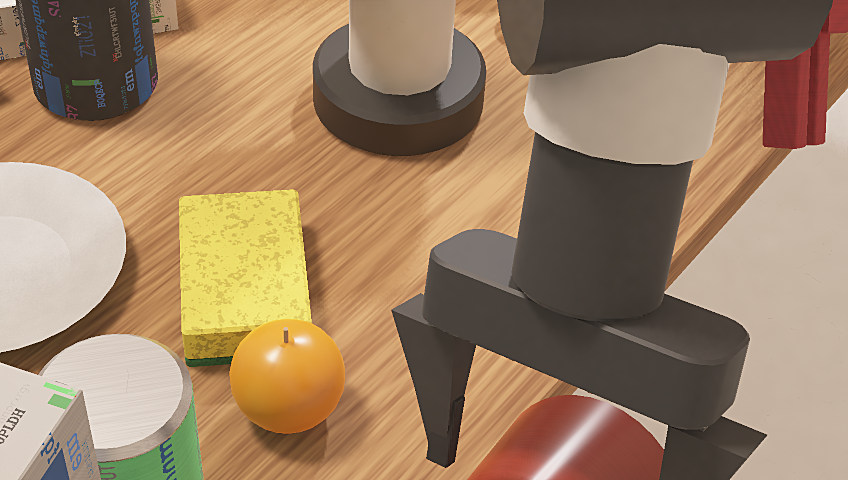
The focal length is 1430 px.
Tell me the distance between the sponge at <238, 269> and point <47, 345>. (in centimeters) approx. 11.6 centimeters
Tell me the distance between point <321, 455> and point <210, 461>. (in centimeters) approx. 5.9 centimeters
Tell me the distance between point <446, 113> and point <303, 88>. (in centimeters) approx. 11.7 centimeters
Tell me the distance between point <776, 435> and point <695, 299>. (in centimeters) approx. 23.4 centimeters
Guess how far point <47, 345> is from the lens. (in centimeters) approx. 81.1 centimeters
